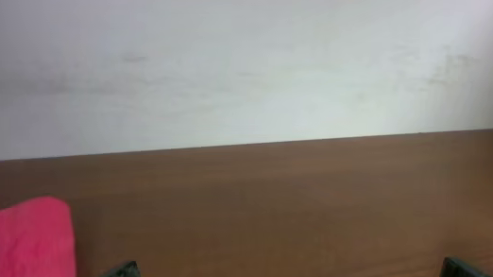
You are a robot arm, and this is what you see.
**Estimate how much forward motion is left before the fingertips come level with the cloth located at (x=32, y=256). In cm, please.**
Approx. 15.0 centimetres.

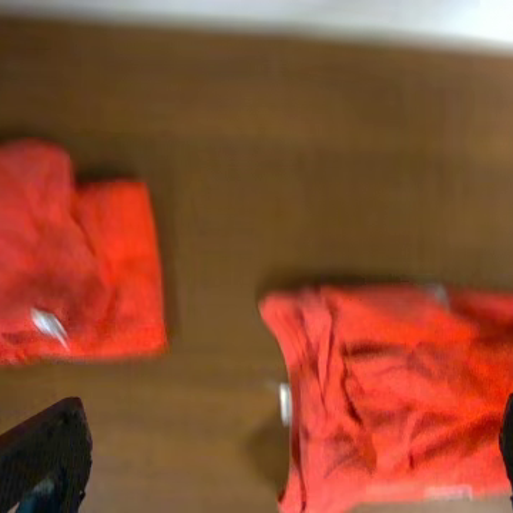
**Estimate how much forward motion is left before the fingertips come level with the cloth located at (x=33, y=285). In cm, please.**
Approx. 30.7 centimetres.

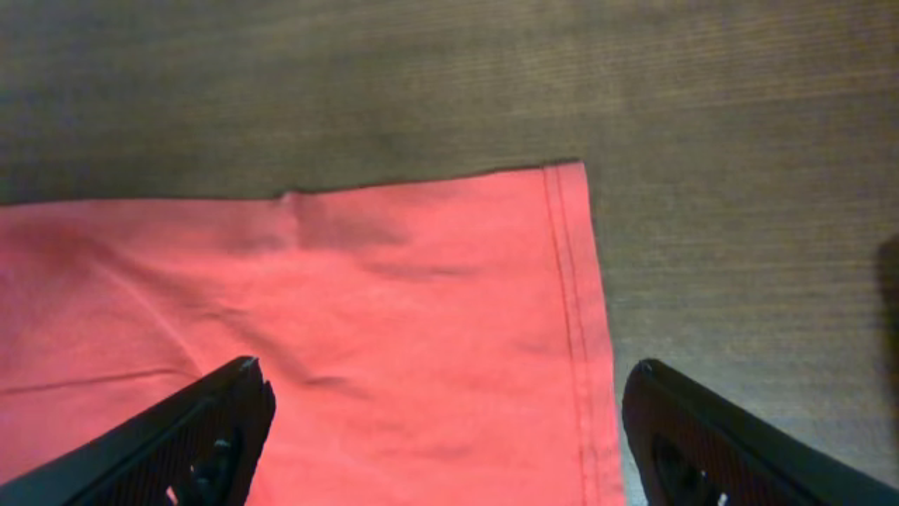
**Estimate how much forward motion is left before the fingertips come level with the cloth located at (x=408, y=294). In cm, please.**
Approx. 12.1 centimetres.

